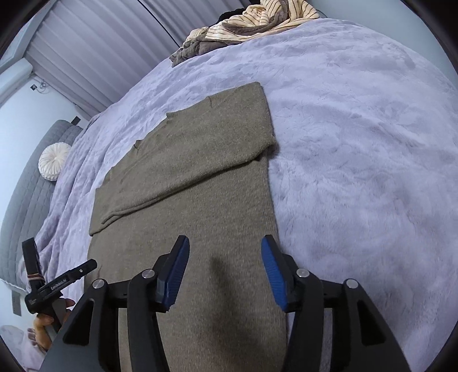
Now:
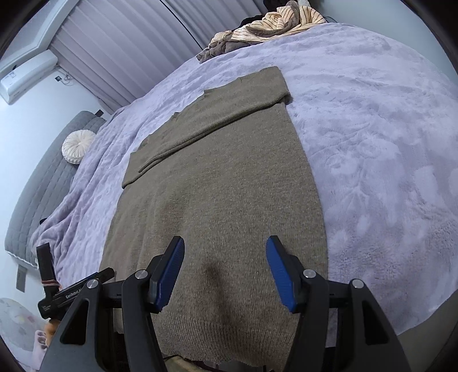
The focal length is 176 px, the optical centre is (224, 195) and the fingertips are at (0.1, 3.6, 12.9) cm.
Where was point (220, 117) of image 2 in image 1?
[177, 175]
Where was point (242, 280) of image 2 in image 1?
out of view
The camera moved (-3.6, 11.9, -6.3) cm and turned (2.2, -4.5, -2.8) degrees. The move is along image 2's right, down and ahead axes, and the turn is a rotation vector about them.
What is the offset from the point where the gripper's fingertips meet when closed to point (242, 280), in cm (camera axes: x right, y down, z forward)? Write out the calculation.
Match in image 1: out of view, so can't triangulate
Depth by eye ~ 12.4 cm
Right of the camera ~ 1.4 cm
Down from the camera ~ 6.5 cm
From the fingertips = (right, down, depth) - fingertips = (1.4, 6.5, 12.4) - (0.1, 3.6, 12.9) = (1.3, 2.9, -0.5) cm
Between the fingers? no
